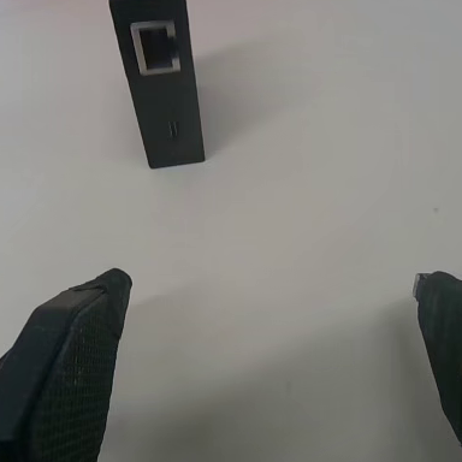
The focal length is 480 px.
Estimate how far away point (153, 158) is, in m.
0.16
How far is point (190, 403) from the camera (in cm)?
11.0
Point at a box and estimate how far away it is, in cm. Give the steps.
Location: (159, 59)
Opposite edges: (124, 64), (192, 56)
Size in the image = √((192 - 124)² + (64 - 56)²) = 68 px
Actual size ≈ 2.0 cm
Depth = focal length × actual size / size in the image = 480 × 2.0 / 68 = 14.1 cm
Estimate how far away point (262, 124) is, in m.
0.17
